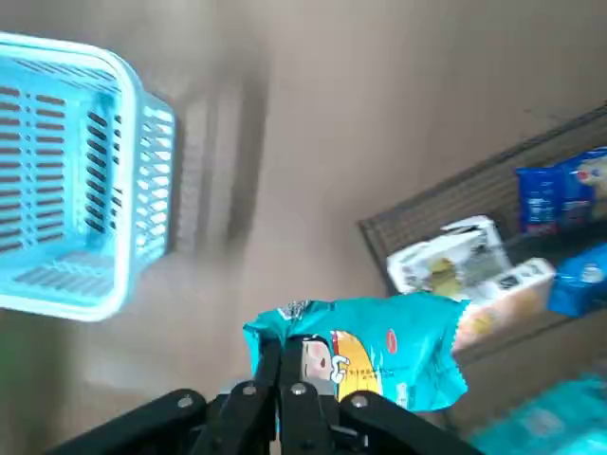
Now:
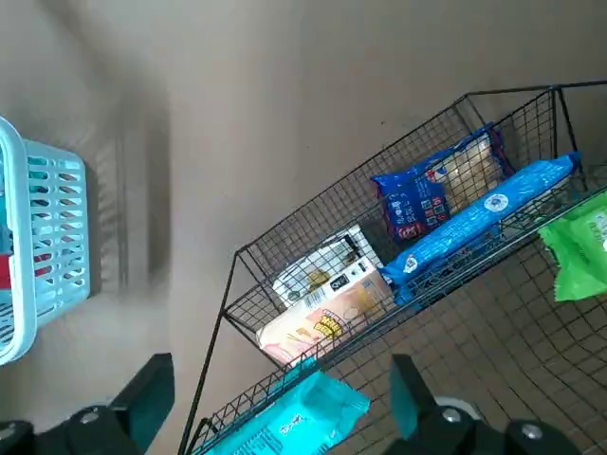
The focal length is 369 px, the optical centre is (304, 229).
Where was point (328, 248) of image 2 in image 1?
[459, 238]
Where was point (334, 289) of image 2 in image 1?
[501, 288]
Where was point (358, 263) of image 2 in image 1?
[530, 265]
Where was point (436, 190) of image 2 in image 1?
[586, 192]
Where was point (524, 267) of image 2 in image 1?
out of view
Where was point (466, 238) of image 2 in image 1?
out of view
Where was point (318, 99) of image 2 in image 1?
[463, 75]
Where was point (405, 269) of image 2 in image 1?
[582, 278]
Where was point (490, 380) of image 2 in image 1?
hidden
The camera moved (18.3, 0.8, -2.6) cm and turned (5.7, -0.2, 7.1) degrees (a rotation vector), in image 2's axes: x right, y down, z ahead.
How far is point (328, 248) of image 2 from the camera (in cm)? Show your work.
In image 1: (459, 238)
Lens distortion: small
Without the rotation = (459, 238) rotated by (-5.7, 0.2, -7.1) degrees = (463, 255)
Disparity in x = 463 - 328 = 135 px
Pixels from centre = 463 - 304 = 159 px
Depth = (focal length · move right - pixels from centre · move ahead) / disparity = (369 · 18.3 - 159 · (-2.6)) / 135 = (6752.7 - (-413.4)) / 135 = 7166.1 / 135 = 53.1 cm
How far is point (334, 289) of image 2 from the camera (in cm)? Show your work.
In image 1: (501, 288)
Lens distortion: small
Without the rotation = (501, 288) rotated by (-5.7, 0.2, -7.1) degrees = (514, 301)
Disparity in x = 514 - 334 = 180 px
Pixels from centre = 514 - 304 = 210 px
Depth = (focal length · move right - pixels from centre · move ahead) / disparity = (369 · 18.3 - 210 · (-2.6)) / 180 = (6752.7 - (-546)) / 180 = 7298.7 / 180 = 40.5 cm
